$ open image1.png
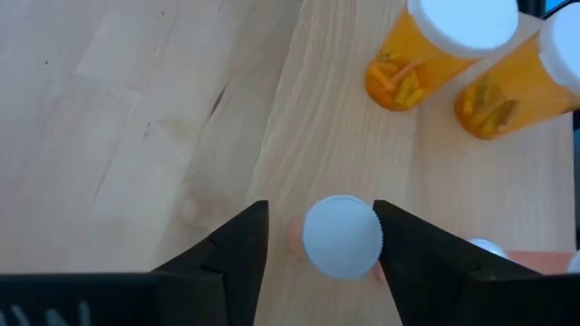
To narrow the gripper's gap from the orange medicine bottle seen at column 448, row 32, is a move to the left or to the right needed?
right
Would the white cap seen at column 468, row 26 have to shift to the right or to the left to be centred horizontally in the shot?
left
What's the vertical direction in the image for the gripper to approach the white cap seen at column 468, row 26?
up
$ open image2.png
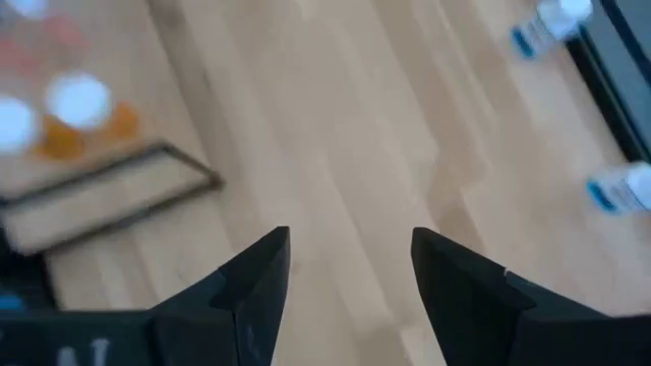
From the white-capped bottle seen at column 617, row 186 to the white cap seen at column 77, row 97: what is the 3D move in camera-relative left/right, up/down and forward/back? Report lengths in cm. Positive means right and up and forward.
(-57.1, 8.1, -11.4)
